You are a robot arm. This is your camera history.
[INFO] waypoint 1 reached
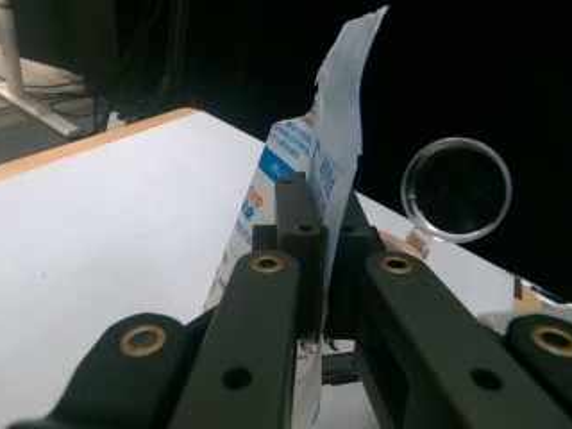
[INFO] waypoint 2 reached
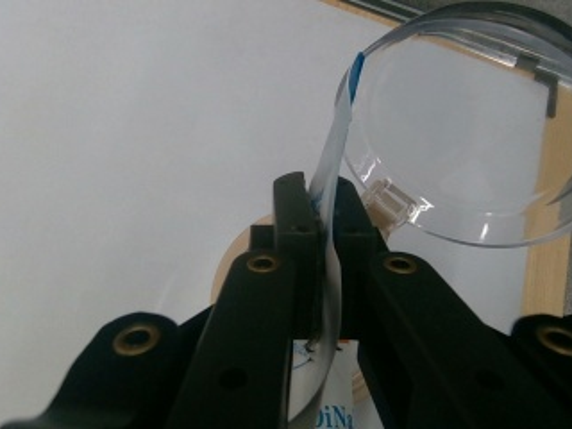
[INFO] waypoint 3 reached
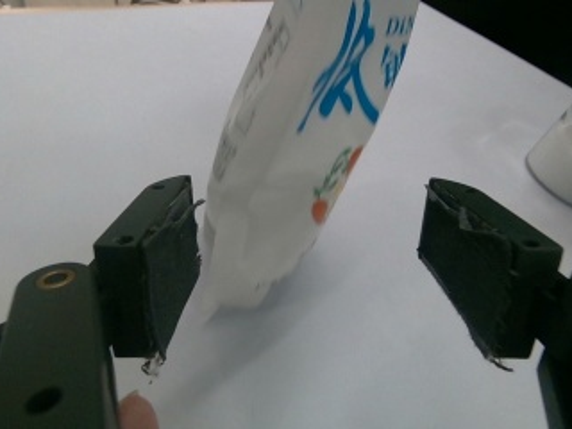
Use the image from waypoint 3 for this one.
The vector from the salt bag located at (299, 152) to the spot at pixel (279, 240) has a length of 0.038 m.
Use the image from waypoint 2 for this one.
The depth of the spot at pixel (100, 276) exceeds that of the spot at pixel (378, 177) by 0.092 m.
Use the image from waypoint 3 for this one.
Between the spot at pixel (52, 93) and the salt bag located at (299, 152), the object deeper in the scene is the spot at pixel (52, 93).
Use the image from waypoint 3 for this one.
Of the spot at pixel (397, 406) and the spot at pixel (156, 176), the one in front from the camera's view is the spot at pixel (397, 406).
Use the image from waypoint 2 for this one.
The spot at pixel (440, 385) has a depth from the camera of 0.052 m.
